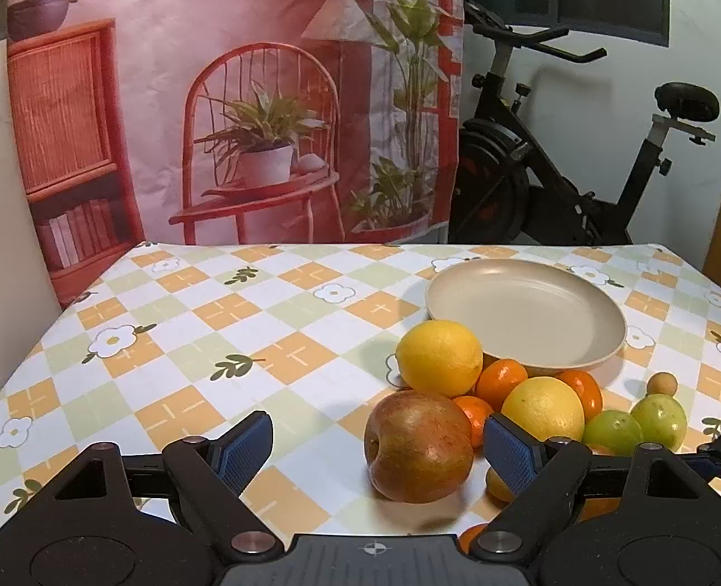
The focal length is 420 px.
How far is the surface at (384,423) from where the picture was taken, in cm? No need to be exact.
21 centimetres
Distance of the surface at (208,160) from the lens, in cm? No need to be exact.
81 centimetres
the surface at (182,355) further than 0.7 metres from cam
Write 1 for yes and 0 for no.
0
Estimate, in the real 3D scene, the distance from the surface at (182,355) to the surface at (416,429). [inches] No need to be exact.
9 inches
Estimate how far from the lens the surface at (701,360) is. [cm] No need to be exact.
32 centimetres
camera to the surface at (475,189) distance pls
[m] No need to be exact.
1.43 metres
